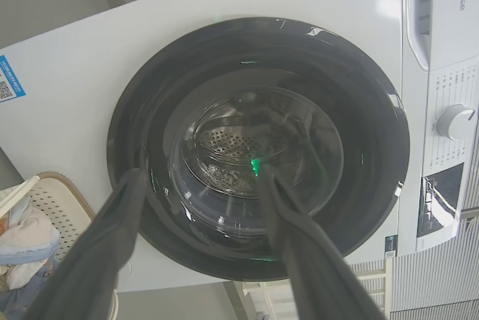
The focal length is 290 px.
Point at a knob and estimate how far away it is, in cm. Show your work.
Pixel: (455, 122)
Endpoints: (450, 138), (463, 105)
Apparent size = sqrt((463 - 450)^2 + (138 - 105)^2) = 35 px
Actual size: about 5.3 cm
Depth = focal length * actual size / apparent size = 290 * 5.3 / 35 = 43.9 cm
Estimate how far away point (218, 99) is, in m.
0.47
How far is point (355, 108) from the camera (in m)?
0.43
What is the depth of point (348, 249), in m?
0.52
